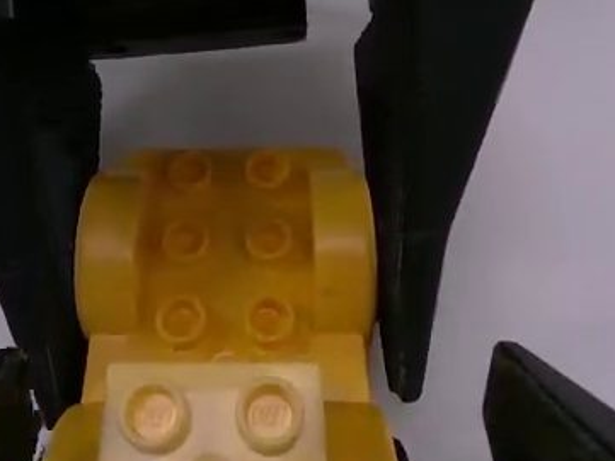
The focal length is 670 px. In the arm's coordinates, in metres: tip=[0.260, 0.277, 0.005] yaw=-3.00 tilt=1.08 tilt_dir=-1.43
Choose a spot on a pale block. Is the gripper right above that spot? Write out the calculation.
Pale block: at (213, 434)
Going straight down, the gripper lands at: (259, 393)
Error right in the image ≈ -0.007 m
Error up in the image ≈ -0.006 m
Image right, in the arm's axes = (cos(yaw), sin(yaw)) = (cos(-3.00), sin(-3.00)) = (-0.990, -0.141)
Image up, in the arm's axes = (-sin(yaw), cos(yaw)) = (0.141, -0.990)
Move = error right * image right + error up * image up = -0.007 * (-0.990, -0.141) + (-0.006) * (0.141, -0.990) = (0.006, 0.007) m
Target = tip + move = (0.260, 0.277) + (0.006, 0.007) = (0.266, 0.284) m
Distance to move = sqrt(0.006^2 + 0.007^2) = 0.009 m
Lined up (within 0.02 m)? 0.009 < 0.02, so yes
